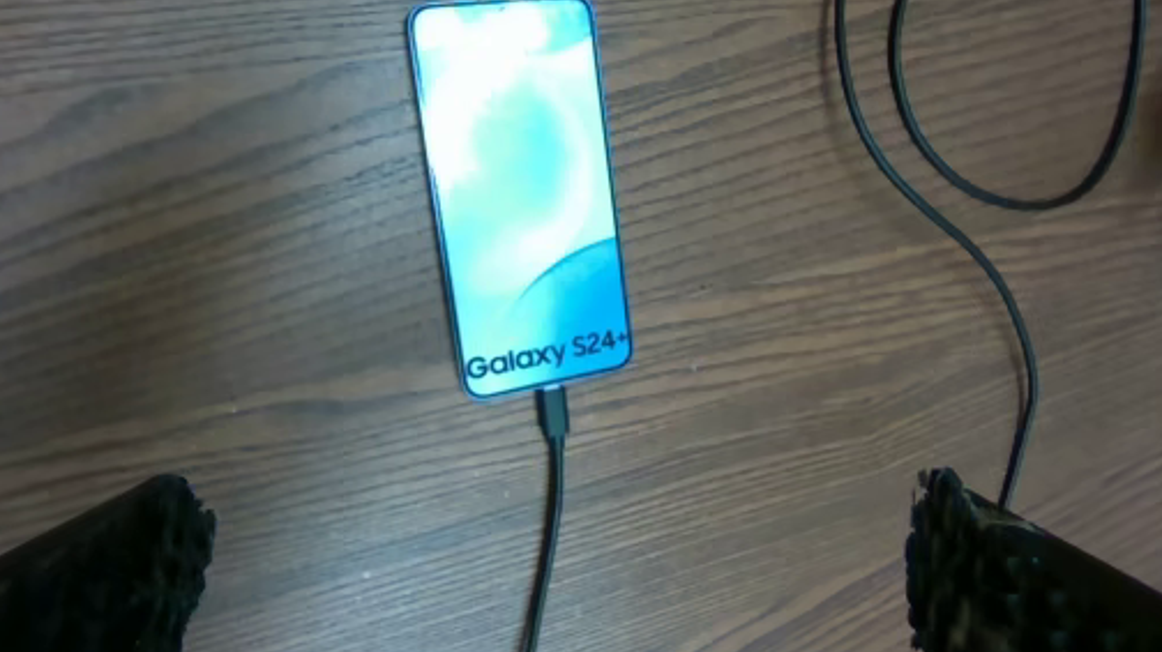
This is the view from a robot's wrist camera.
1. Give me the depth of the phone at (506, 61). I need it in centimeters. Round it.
The phone at (506, 61) sits 30 cm from the camera.
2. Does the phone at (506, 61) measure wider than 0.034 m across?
Yes.
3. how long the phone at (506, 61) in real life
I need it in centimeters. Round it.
Lengthwise, the phone at (506, 61) comes in at around 16 cm.
